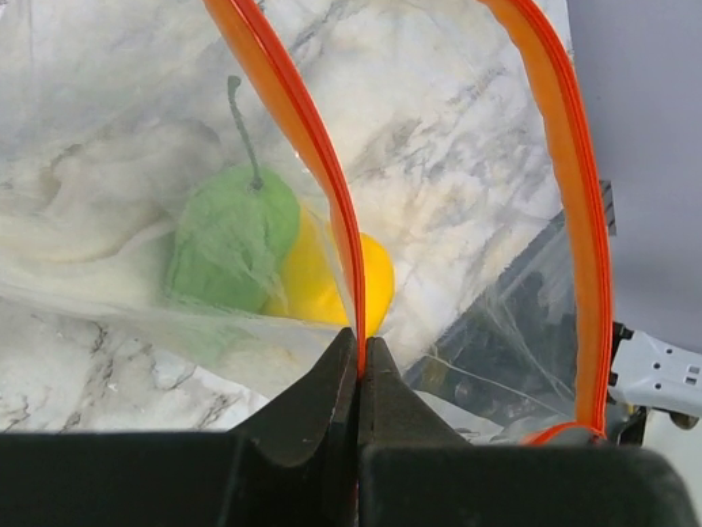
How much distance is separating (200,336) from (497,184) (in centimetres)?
36.7

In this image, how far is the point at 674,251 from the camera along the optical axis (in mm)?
739

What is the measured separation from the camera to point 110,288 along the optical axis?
0.309 meters

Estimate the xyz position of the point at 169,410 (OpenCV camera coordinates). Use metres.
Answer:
(-0.120, 0.097, 0.353)

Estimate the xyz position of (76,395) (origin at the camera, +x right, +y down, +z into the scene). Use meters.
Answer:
(-0.159, 0.077, 0.313)

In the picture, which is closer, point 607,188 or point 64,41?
point 64,41

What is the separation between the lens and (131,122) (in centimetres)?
31.5

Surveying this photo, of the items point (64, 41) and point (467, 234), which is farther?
point (467, 234)

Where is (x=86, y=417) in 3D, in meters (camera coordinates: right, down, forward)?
(-0.156, 0.091, 0.318)

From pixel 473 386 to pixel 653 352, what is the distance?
0.188m

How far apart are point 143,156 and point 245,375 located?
0.158 m

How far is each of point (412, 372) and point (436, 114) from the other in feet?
0.808

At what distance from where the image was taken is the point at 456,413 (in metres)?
0.567

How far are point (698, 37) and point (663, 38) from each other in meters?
0.037

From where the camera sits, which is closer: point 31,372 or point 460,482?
point 460,482

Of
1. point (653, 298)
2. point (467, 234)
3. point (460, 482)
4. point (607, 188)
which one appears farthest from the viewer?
point (653, 298)

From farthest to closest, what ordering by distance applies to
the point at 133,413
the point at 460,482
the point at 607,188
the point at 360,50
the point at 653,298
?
the point at 653,298
the point at 607,188
the point at 360,50
the point at 133,413
the point at 460,482

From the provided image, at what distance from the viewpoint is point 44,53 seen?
28.2cm

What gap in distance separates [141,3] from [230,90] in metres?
0.067

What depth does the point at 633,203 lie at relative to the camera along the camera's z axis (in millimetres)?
740

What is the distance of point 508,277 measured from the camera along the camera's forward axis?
0.613m

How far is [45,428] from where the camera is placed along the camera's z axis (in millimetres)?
305

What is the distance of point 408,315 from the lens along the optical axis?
1.649 ft
